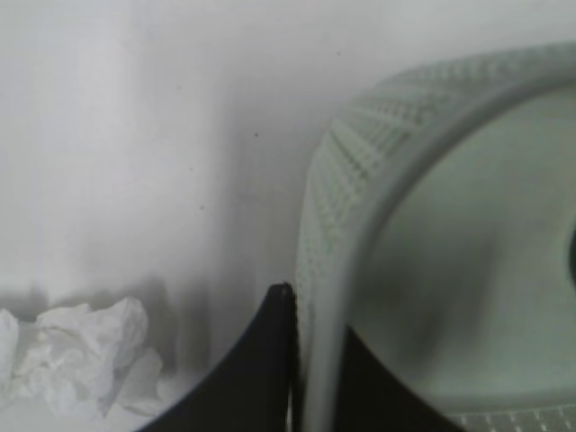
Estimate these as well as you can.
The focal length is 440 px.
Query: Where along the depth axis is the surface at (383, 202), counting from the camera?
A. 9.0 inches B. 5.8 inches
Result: B
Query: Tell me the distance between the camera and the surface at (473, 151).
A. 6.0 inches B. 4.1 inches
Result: A
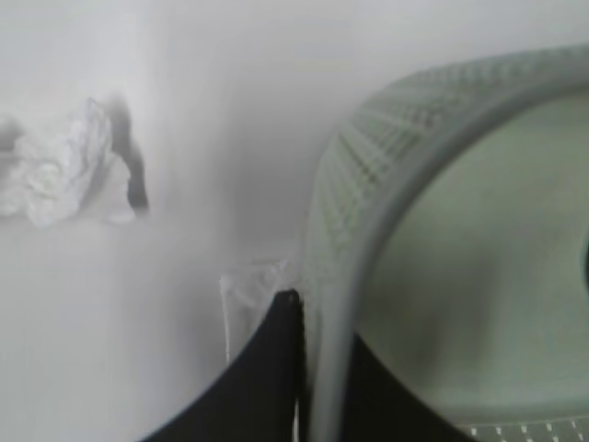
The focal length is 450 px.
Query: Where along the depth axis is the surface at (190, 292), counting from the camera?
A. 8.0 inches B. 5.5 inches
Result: A
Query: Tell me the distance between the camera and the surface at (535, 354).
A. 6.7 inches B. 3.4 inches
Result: A
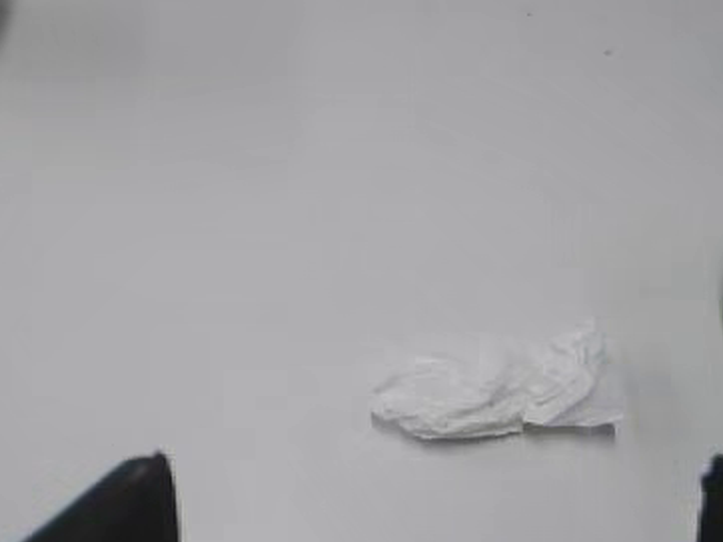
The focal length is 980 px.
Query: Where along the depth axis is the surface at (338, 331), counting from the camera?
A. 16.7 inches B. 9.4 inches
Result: A
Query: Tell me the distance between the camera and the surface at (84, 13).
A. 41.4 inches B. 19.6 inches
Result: B
